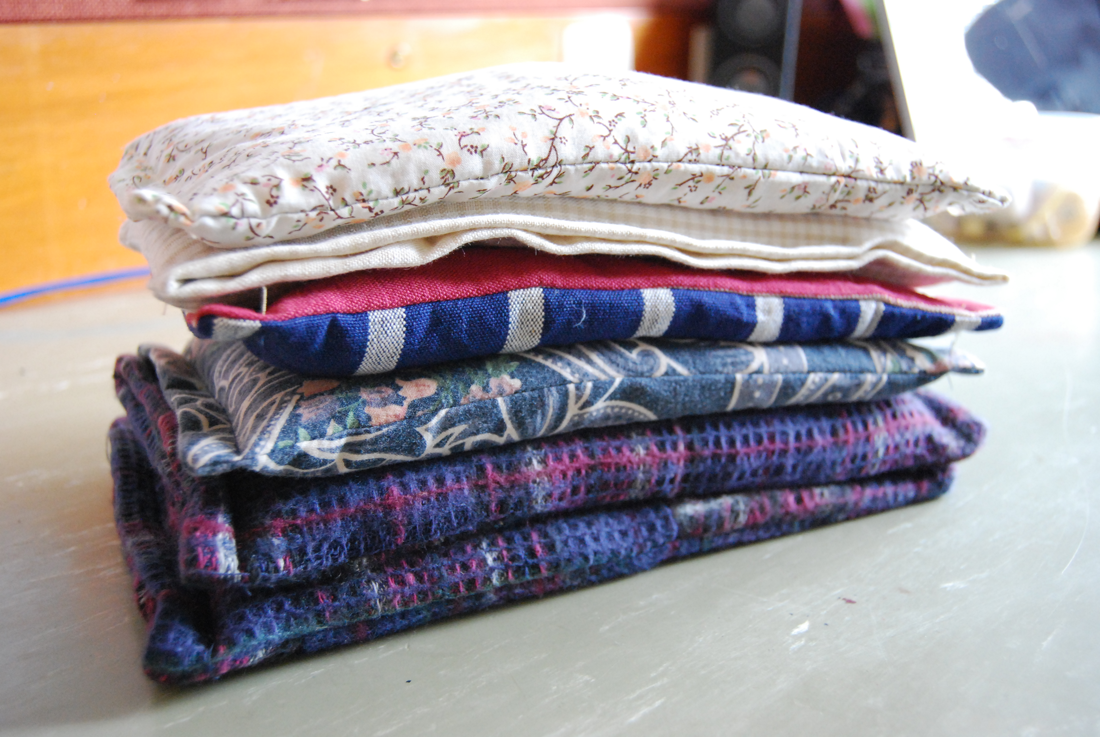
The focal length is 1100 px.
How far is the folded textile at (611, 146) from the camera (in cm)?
38.4
